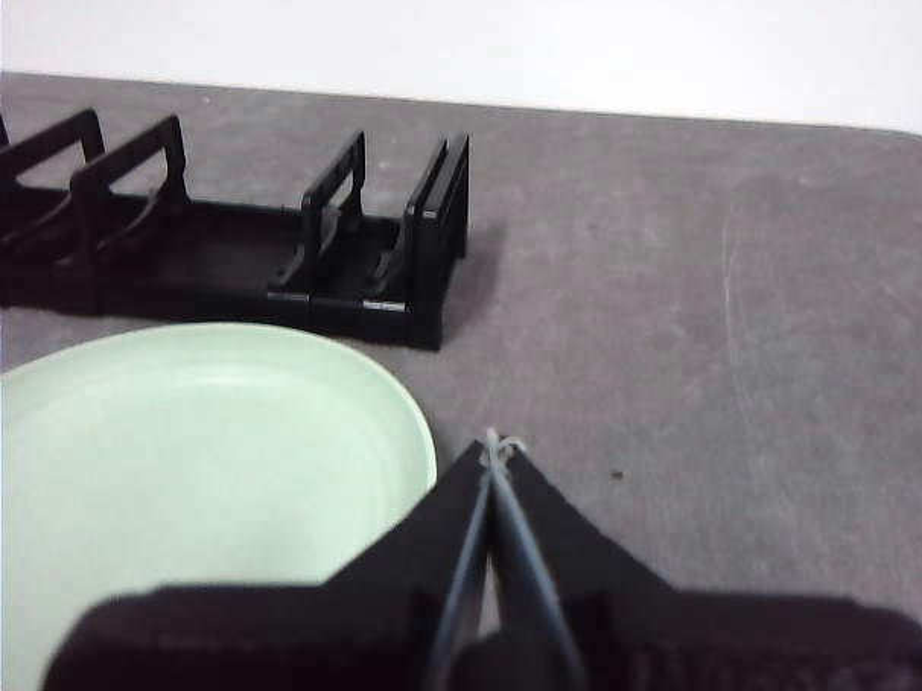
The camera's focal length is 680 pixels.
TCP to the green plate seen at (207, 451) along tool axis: 138 millimeters
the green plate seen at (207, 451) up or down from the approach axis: Down
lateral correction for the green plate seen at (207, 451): Left
